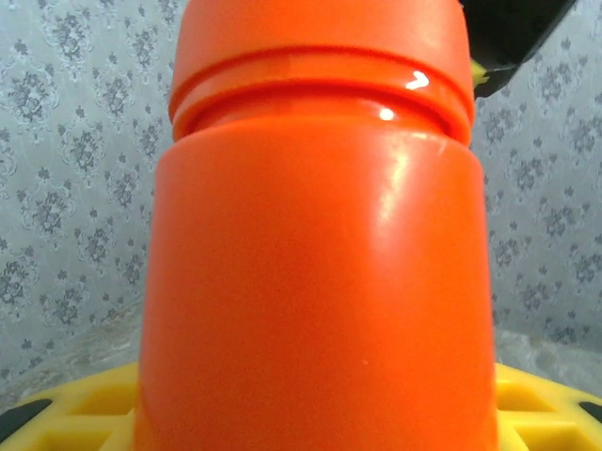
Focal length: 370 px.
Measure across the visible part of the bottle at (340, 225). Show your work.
Actual span ≈ 5.3 cm
Endpoints: (152, 225), (484, 225)
Span in pixels = 484 − 152 = 332 px
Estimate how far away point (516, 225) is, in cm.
57.5
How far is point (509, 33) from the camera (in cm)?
17.0
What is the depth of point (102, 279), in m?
0.524
